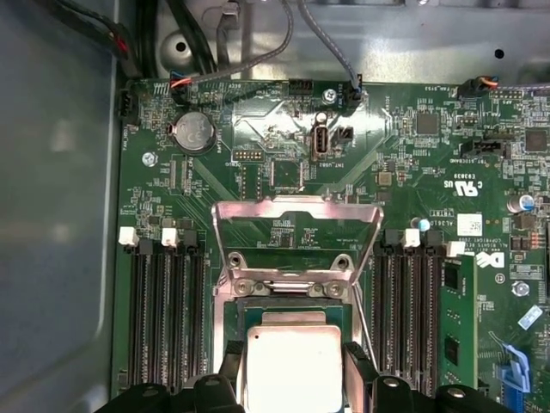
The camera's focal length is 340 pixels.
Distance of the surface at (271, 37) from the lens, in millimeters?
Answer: 197
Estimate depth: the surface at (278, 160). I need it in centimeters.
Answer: 17.9
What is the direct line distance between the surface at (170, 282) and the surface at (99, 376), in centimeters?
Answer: 5.7
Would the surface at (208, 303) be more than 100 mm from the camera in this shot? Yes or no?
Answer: yes
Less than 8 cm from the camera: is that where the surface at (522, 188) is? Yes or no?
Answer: no
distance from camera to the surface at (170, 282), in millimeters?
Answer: 173
